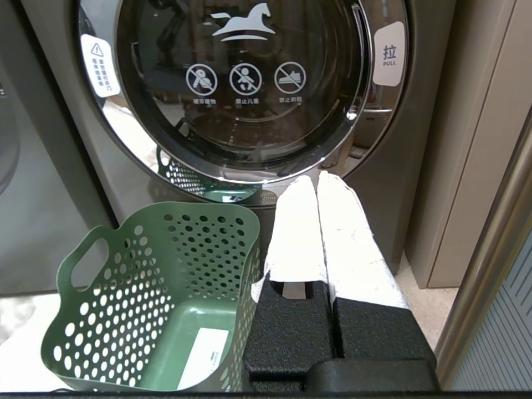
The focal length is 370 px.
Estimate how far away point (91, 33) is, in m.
0.556
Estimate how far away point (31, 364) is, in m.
0.814
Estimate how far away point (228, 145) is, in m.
0.680
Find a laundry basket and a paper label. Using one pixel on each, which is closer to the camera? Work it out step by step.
Laundry basket: at (148, 331), depth ≈ 78.3 cm
Paper label: at (389, 37), depth ≈ 56.1 cm
Compare the depths: 56.1 < 78.3
Closer: paper label
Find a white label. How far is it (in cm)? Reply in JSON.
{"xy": [96, 47], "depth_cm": 56.8}
